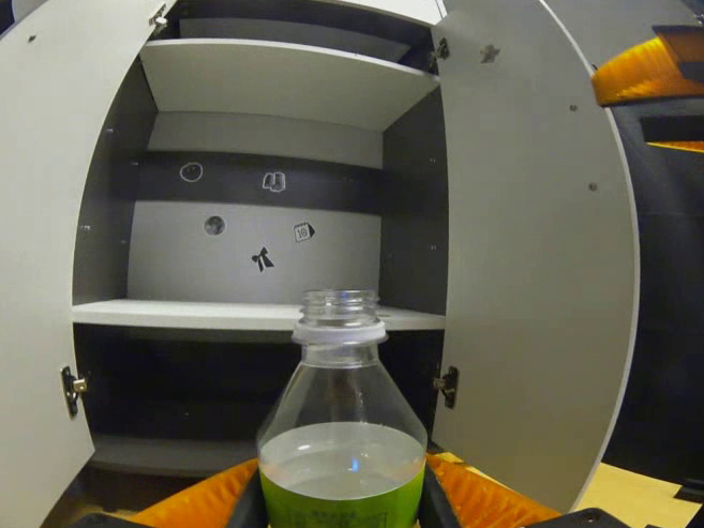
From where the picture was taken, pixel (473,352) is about 15 in away.
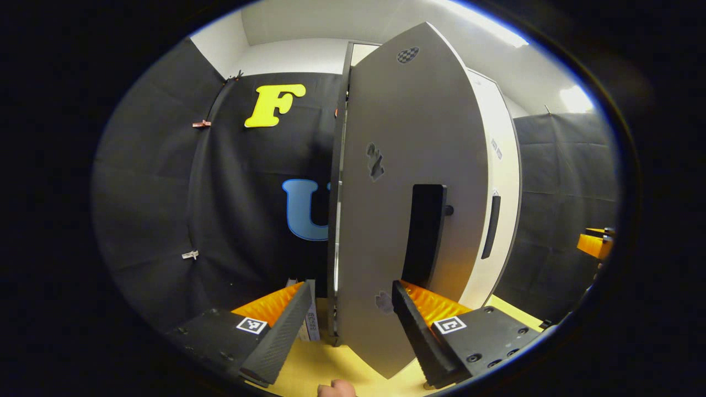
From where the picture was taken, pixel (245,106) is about 26 in away.
